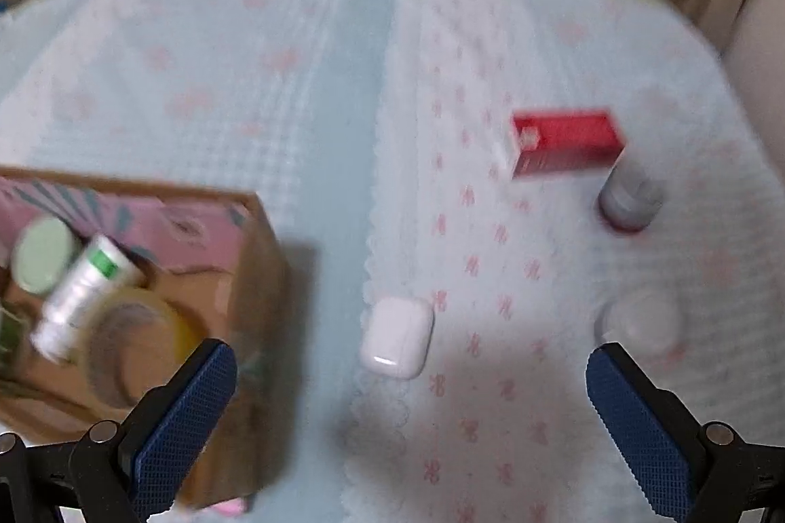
- The white case seen at (397, 337) is the destination. Which way should the cardboard box seen at (251, 286) be pushed: left or right?
(A) right
(B) left
- A
- Is the white case seen at (397, 337) narrow enough to fit between fingers that open to 20 mm?
(A) Yes
(B) No
- B
